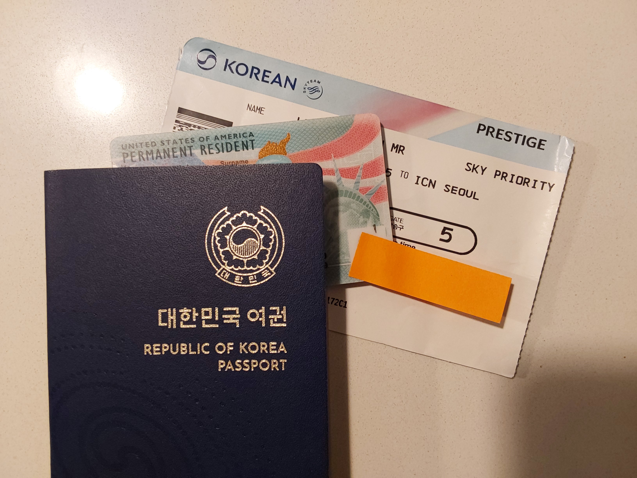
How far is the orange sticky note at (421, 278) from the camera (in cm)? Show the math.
Endpoints: (354, 254), (506, 301)
True size ≈ 5.2 cm
Size in the image = √((506 - 354)² + (301 - 254)²) = 159 px
Focal length ≈ 520 px
Distance from the camera = focal length · true size / size in the image = 520 · 5.2 / 159 = 17.0 cm
